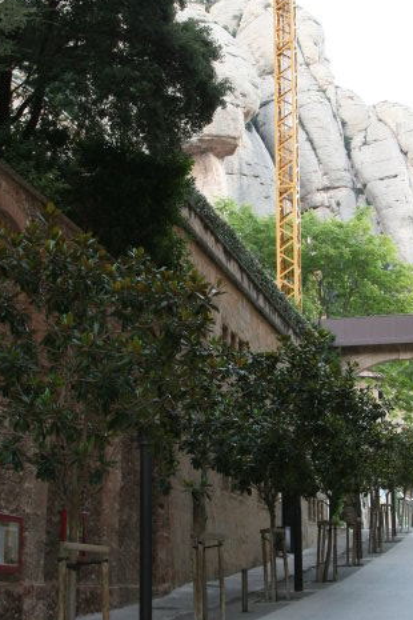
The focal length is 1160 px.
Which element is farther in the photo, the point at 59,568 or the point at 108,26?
the point at 108,26

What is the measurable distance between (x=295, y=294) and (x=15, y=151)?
3838cm

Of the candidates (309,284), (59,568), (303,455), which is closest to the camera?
(59,568)

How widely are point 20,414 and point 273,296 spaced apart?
24468 millimetres

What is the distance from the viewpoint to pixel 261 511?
1324 inches

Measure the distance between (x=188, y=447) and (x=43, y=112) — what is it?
385 inches

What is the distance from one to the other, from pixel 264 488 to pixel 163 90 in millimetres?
8754

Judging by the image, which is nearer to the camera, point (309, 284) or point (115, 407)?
point (115, 407)

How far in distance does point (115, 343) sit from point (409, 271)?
48316 millimetres

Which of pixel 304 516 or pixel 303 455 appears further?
pixel 304 516

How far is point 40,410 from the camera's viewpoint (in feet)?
41.9

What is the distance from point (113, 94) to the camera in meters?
24.3

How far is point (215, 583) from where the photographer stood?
88.3 feet

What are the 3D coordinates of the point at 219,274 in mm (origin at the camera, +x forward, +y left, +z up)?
(29966, -329, 930)

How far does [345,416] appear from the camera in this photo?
2317 centimetres

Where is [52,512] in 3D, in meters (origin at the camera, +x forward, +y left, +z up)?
(19.45, 2.57, -3.39)

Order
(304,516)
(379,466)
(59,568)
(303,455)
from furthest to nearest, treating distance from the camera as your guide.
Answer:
(304,516) > (379,466) > (303,455) > (59,568)

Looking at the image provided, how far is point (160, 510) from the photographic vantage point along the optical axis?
23417 millimetres

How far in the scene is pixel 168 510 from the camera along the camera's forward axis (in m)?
23.8

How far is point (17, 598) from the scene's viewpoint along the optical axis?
57.3ft

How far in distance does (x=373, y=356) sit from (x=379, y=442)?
66.2 feet

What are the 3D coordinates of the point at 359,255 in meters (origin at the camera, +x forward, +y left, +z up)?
(59.25, -7.84, 2.81)

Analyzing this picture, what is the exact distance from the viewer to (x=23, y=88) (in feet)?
86.4
